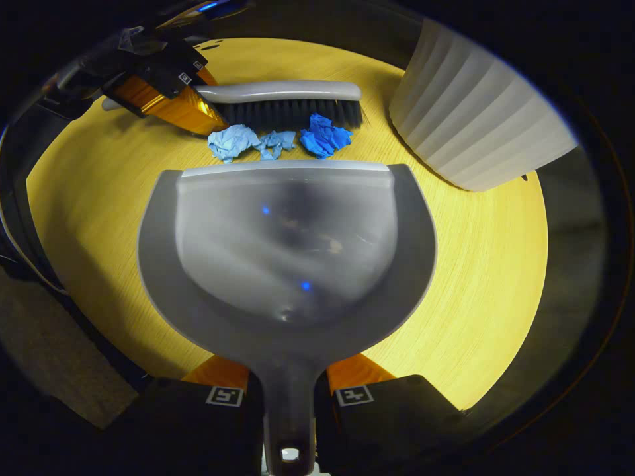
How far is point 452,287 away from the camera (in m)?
0.201

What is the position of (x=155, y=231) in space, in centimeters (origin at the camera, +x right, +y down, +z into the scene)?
(-11.9, -0.6, 12.3)

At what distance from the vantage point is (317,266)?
16.2cm

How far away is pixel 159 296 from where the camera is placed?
9.8 centimetres

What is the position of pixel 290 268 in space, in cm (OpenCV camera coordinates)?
(-2.0, 2.7, 15.9)

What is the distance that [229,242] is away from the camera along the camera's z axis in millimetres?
156

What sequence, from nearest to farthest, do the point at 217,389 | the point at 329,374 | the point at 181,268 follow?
the point at 217,389 → the point at 329,374 → the point at 181,268

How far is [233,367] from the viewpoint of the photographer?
0.087m

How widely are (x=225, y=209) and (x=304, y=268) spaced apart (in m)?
0.084

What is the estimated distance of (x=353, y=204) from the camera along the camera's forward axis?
174 millimetres

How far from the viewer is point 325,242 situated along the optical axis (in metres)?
0.168

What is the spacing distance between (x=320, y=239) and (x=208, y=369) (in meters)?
0.131

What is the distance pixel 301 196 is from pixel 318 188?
0.017 metres

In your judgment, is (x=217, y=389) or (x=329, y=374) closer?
(x=217, y=389)

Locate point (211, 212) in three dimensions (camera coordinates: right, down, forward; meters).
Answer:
(-0.086, -0.025, 0.158)

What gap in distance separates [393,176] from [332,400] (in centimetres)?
19.1

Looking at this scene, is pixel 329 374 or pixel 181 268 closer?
pixel 329 374

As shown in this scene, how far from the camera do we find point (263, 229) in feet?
0.535

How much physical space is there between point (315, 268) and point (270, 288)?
0.127 ft

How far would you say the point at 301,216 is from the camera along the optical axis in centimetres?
16.8

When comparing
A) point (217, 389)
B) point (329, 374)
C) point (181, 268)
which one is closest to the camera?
point (217, 389)

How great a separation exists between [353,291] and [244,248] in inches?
3.64
